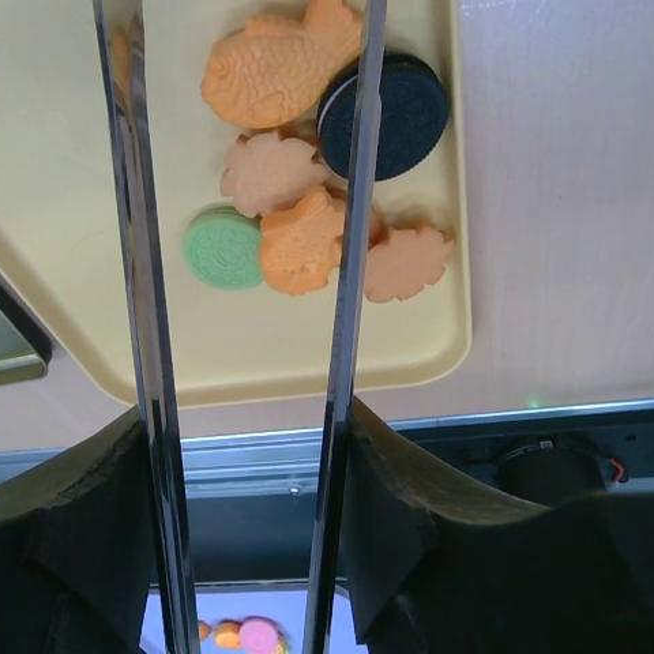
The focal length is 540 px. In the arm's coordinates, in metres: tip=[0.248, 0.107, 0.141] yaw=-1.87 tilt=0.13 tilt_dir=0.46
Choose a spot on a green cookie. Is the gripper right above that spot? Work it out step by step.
Green cookie: pixel (225, 248)
Spot straight below the gripper: (277, 216)
Error right in the image ≈ -0.025 m
Error up in the image ≈ -0.030 m
Image right, in the arm's axes = (cos(yaw), sin(yaw)) = (cos(-1.87), sin(-1.87)) = (-0.295, -0.956)
Image up, in the arm's axes = (-sin(yaw), cos(yaw)) = (0.956, -0.295)
Move = error right × image right + error up × image up = -0.025 × (-0.295, -0.956) + (-0.030) × (0.956, -0.295) = (-0.021, 0.033) m
New position = tip + move = (0.248, 0.107) + (-0.021, 0.033) = (0.227, 0.140) m
Distance to move = √((-0.021)² + 0.033²) = 0.039 m
Lined up (within 0.02 m)? 0.039 ≥ 0.02, so no
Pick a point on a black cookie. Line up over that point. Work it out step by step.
Black cookie: pixel (405, 116)
Spot straight below the gripper: (277, 216)
Error right in the image ≈ 0.045 m
Error up in the image ≈ 0.040 m
Image right, in the arm's axes = (cos(yaw), sin(yaw)) = (cos(-1.87), sin(-1.87)) = (-0.295, -0.956)
Image up, in the arm's axes = (-sin(yaw), cos(yaw)) = (0.956, -0.295)
Move = error right × image right + error up × image up = 0.045 × (-0.295, -0.956) + 0.040 × (0.956, -0.295) = (0.025, -0.055) m
New position = tip + move = (0.248, 0.107) + (0.025, -0.055) = (0.273, 0.052) m
Distance to move = √(0.025² + (-0.055)²) = 0.060 m
Lined up to begin with (within 0.02 m)? 0.060 ≥ 0.02, so no
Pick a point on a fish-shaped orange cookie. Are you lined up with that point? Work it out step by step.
Fish-shaped orange cookie: pixel (281, 63)
Spot straight below the gripper: (277, 216)
Error right in the image ≈ 0.001 m
Error up in the image ≈ 0.057 m
Image right, in the arm's axes = (cos(yaw), sin(yaw)) = (cos(-1.87), sin(-1.87)) = (-0.295, -0.956)
Image up, in the arm's axes = (-sin(yaw), cos(yaw)) = (0.956, -0.295)
Move = error right × image right + error up × image up = 0.001 × (-0.295, -0.956) + 0.057 × (0.956, -0.295) = (0.054, -0.018) m
New position = tip + move = (0.248, 0.107) + (0.054, -0.018) = (0.302, 0.089) m
Distance to move = √(0.054² + (-0.018)²) = 0.057 m
Lined up (within 0.02 m)? 0.057 ≥ 0.02, so no
